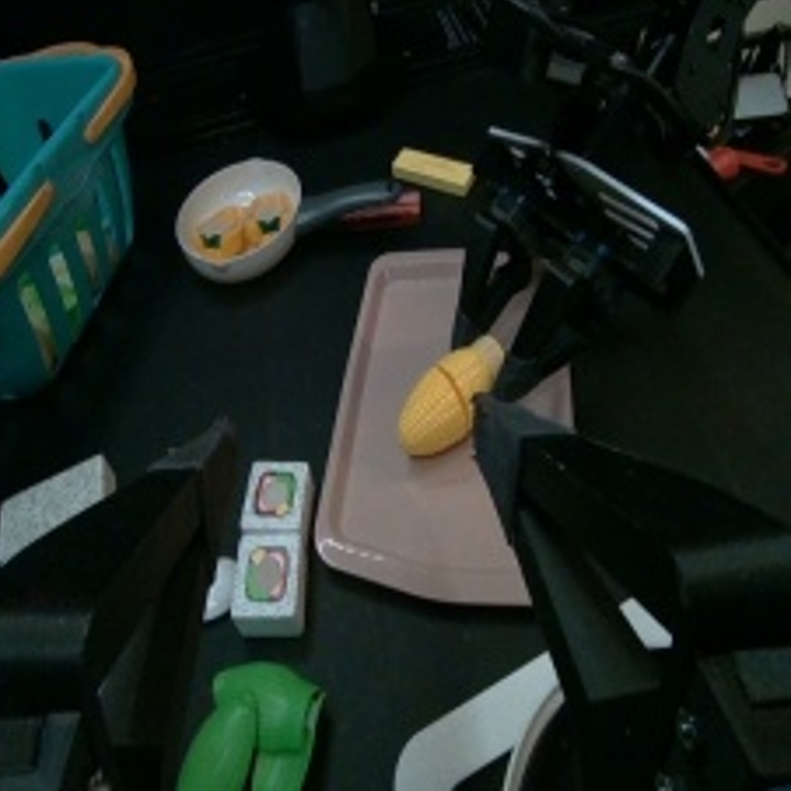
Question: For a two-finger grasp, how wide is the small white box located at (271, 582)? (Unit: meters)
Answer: ~0.04 meters

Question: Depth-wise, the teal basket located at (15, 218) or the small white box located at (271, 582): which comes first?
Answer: the small white box

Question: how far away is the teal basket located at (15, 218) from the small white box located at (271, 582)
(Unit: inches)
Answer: ~10 inches

